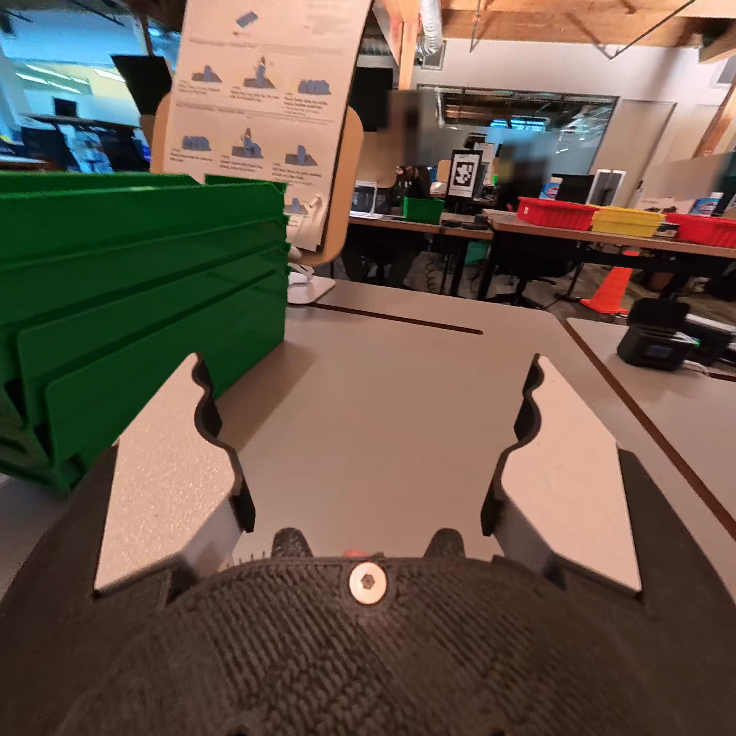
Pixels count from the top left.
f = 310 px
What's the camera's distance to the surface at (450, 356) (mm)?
Around 439 mm.

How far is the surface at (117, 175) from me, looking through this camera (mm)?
Around 260 mm.

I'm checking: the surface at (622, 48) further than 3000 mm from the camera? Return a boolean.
True

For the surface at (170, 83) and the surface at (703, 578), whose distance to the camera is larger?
The surface at (170, 83).

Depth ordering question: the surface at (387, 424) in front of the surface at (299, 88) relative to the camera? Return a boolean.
True

